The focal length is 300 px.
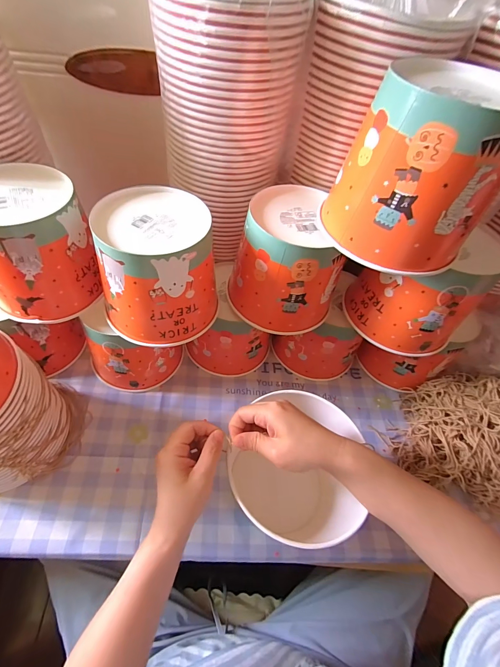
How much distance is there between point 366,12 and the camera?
30.7 centimetres

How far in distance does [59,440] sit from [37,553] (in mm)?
137

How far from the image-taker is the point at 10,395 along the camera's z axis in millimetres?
301

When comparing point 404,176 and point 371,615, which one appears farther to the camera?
point 371,615

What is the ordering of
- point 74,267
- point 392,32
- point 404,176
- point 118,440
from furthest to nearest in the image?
point 118,440 → point 74,267 → point 392,32 → point 404,176

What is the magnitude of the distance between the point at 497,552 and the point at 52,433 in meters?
0.51

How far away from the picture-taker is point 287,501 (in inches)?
18.22

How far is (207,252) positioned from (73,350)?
1.076 feet

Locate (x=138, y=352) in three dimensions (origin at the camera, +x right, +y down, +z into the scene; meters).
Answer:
(-0.167, 0.030, 0.426)

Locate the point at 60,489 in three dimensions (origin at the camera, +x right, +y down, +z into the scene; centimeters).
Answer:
(-26.5, 21.8, 38.6)

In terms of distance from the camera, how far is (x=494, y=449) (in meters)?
0.46

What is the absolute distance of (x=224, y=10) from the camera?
0.28 metres

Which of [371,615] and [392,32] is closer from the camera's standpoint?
[392,32]

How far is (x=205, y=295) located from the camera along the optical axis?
14.91 inches

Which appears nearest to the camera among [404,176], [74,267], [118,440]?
[404,176]

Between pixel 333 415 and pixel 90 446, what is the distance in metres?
0.35

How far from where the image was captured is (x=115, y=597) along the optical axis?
26.6 cm

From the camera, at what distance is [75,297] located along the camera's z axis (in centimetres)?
38.9

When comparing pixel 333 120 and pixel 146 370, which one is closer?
pixel 333 120

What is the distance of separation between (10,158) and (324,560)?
66.8cm

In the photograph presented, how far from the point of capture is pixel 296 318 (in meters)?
0.42

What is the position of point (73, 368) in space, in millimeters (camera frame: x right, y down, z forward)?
(-311, 63, 497)

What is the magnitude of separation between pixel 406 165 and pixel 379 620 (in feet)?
2.03
